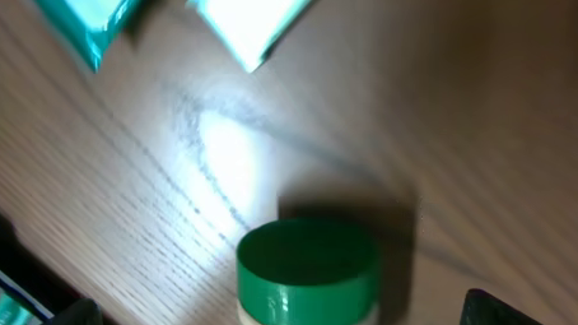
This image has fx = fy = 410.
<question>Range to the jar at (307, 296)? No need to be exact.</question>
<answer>~167 mm</answer>
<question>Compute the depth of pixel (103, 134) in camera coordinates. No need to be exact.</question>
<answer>~235 mm</answer>
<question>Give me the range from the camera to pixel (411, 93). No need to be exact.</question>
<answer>~194 mm</answer>
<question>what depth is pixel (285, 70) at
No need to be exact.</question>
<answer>~203 mm</answer>
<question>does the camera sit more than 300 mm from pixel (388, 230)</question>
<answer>No</answer>
